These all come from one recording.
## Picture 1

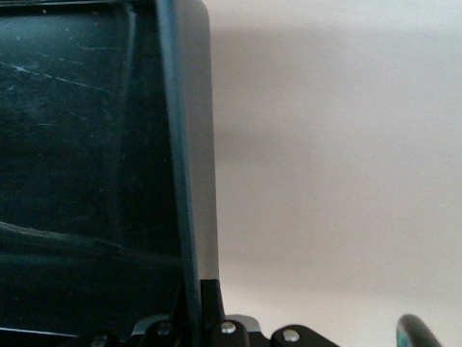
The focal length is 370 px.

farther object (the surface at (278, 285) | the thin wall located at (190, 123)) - the surface at (278, 285)
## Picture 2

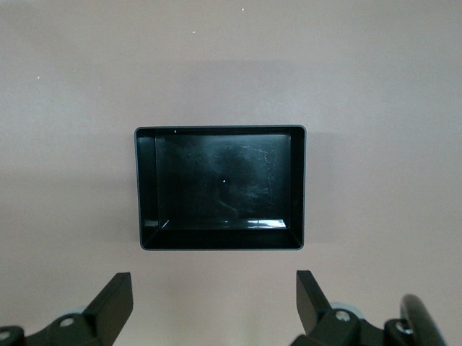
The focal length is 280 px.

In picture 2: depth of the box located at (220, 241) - 0.582 m
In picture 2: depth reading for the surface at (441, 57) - 0.582 m
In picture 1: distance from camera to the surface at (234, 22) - 0.316 m
